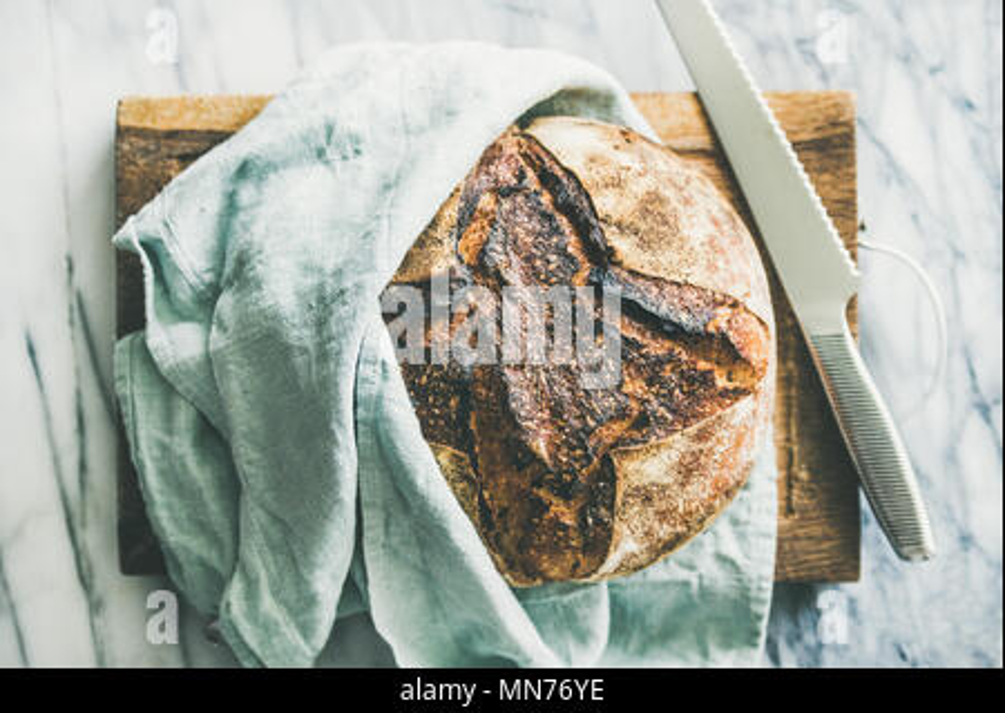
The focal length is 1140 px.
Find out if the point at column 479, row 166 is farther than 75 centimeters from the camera no
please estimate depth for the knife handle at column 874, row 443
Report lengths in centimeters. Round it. 63 centimeters
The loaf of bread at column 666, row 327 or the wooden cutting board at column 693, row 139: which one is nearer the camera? the loaf of bread
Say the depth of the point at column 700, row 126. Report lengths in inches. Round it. 25 inches
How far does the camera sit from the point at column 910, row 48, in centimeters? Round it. 69 centimeters
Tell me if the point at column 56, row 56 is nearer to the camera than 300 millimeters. no
